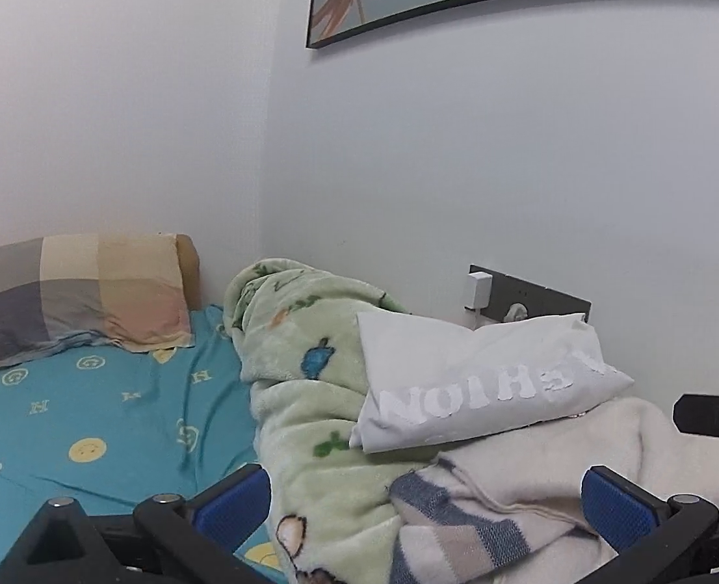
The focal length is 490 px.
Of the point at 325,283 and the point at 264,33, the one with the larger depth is the point at 264,33.
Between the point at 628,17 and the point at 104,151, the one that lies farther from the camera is the point at 104,151.
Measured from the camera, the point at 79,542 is 0.07 m away.
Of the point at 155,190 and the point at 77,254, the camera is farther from the point at 155,190.
